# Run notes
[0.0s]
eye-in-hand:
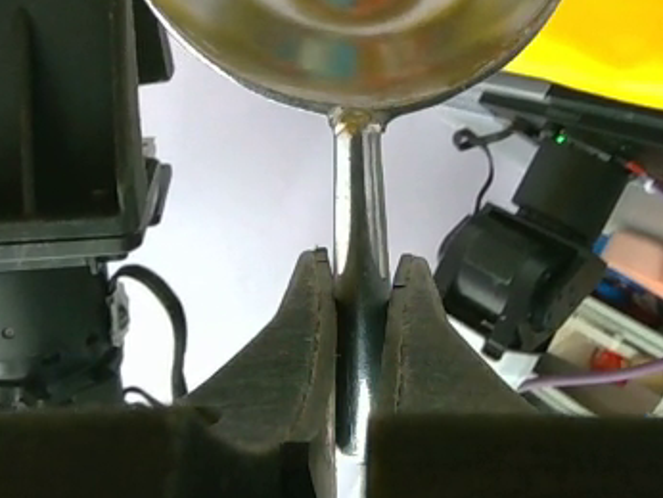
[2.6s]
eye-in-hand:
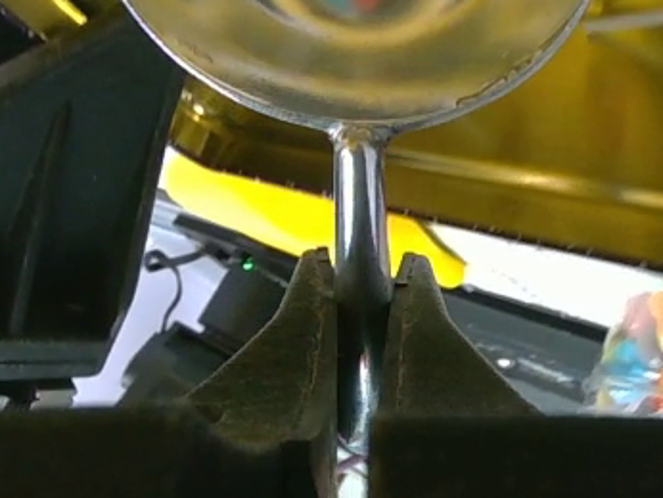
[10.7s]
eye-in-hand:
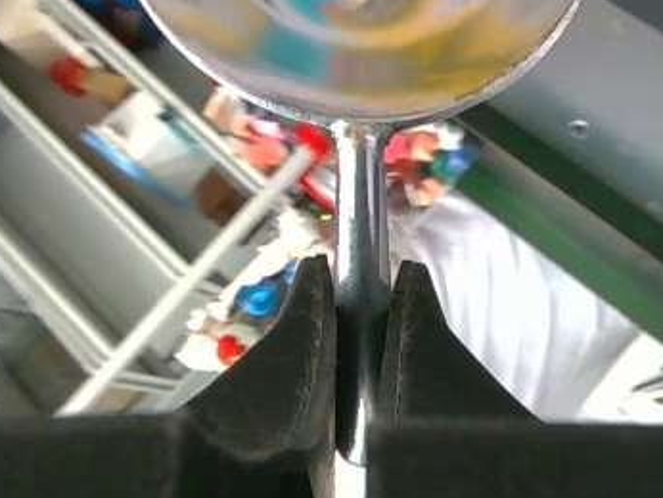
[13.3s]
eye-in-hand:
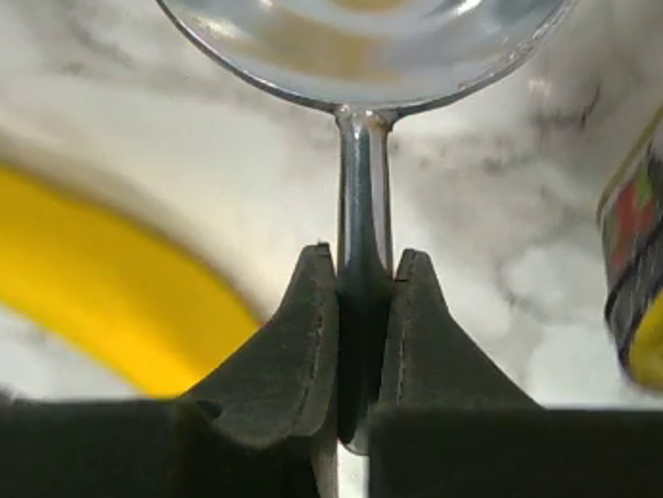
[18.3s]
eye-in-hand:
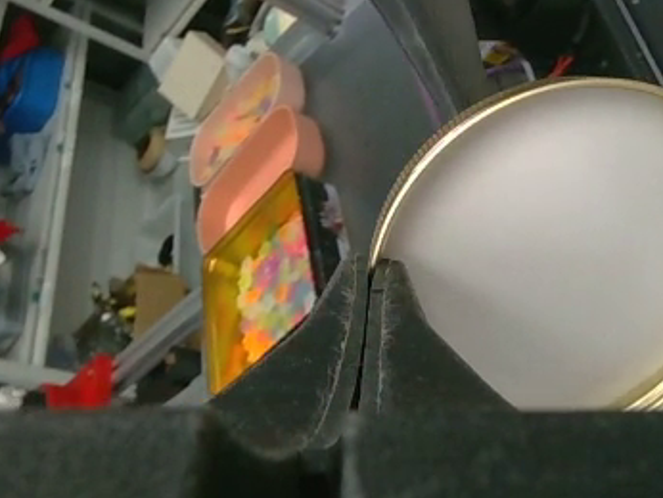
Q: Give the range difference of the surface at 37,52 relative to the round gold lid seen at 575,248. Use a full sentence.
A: The surface at 37,52 sits deeper in the scene than the round gold lid seen at 575,248, by 2.35m.
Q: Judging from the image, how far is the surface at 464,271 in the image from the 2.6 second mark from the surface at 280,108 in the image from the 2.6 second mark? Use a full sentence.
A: The surface at 280,108 in the image from the 2.6 second mark lies at a distance from the surface at 464,271 in the image from the 2.6 second mark of about 0.26m.
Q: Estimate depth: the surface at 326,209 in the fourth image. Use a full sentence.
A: Looking through the camera, the surface at 326,209 in the fourth image is about 0.22m away.
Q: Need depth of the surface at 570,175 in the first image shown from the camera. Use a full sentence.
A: From where the picture was taken, the surface at 570,175 in the first image shown is about 0.46m away.
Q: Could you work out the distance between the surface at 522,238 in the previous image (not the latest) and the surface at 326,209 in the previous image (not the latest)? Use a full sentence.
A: The direct distance between the surface at 522,238 in the previous image (not the latest) and the surface at 326,209 in the previous image (not the latest) works out to 0.06m.
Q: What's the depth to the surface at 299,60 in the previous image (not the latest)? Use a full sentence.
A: Seen from the camera, the surface at 299,60 in the previous image (not the latest) lies at a depth of 0.10m.
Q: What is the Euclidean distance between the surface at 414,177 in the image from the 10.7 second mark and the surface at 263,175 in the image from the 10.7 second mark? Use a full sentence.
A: A string stretched from the surface at 414,177 in the image from the 10.7 second mark to the surface at 263,175 in the image from the 10.7 second mark would measure 1.56m.
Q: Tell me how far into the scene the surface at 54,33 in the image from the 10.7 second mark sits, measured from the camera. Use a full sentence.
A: The depth of the surface at 54,33 in the image from the 10.7 second mark is 2.40m.
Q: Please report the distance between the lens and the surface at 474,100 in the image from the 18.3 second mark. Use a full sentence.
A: The camera sees the surface at 474,100 in the image from the 18.3 second mark at a depth of 0.17m.
